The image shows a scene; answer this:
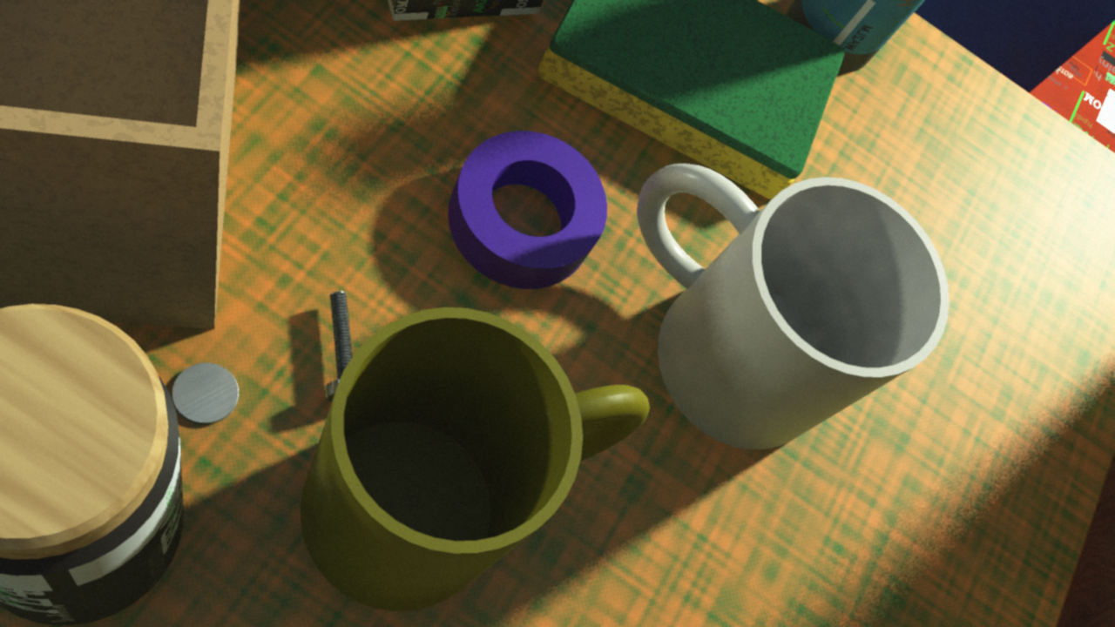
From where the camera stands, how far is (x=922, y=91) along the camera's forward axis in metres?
0.520

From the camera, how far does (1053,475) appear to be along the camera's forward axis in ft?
1.505

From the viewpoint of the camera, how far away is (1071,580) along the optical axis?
1.452 feet

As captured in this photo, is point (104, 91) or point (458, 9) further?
point (458, 9)

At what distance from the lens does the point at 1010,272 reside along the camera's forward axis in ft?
1.618

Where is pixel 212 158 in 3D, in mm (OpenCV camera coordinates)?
(-86, -38, 281)

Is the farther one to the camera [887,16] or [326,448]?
[887,16]

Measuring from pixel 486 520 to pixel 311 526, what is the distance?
0.063 metres

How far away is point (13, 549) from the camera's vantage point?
242mm

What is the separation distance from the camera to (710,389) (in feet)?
1.306

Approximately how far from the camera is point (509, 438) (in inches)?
13.84

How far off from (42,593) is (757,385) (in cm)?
22.2

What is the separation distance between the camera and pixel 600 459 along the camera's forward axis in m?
0.406

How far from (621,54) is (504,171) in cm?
7.1

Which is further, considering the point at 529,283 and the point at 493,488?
the point at 529,283

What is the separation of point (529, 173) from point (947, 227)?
19.2cm

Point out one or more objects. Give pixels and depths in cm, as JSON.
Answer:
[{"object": "mug", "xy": [819, 284], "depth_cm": 43.0}]

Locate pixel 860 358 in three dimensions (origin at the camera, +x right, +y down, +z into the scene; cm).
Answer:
(11.1, 1.6, 41.4)
